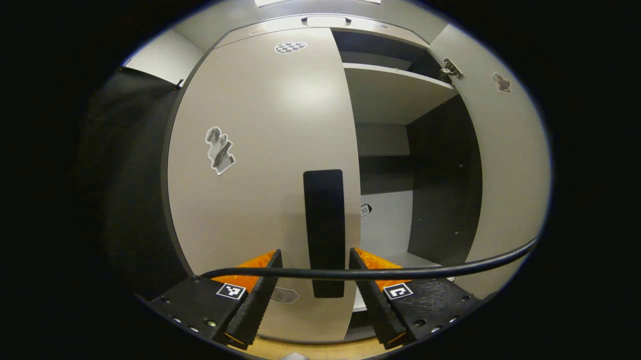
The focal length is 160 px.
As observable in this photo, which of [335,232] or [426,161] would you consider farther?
[426,161]

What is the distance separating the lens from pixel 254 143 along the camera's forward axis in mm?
155

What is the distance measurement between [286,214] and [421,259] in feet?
1.442

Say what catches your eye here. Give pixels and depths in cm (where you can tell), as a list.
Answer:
- dark side wall (440, 175): 30.6 cm
- black cable (425, 271)

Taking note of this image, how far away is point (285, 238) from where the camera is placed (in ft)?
0.512

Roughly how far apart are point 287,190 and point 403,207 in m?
0.429

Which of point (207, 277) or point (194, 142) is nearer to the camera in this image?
point (207, 277)

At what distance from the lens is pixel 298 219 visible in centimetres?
15.6

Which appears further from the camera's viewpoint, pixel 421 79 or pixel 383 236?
pixel 383 236

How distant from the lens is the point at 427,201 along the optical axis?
1.186ft

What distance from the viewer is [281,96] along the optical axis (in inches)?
6.06

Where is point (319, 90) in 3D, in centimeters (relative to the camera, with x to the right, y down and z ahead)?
(0.1, -11.8, 15.4)

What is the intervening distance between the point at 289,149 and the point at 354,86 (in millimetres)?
201

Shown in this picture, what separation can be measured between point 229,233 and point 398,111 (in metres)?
0.449

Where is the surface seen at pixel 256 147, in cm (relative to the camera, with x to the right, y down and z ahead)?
(-6.5, -4.1, 15.5)

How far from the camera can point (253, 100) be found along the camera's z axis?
6.07 inches

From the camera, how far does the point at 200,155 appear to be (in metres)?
0.155

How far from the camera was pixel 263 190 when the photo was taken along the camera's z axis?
0.155m
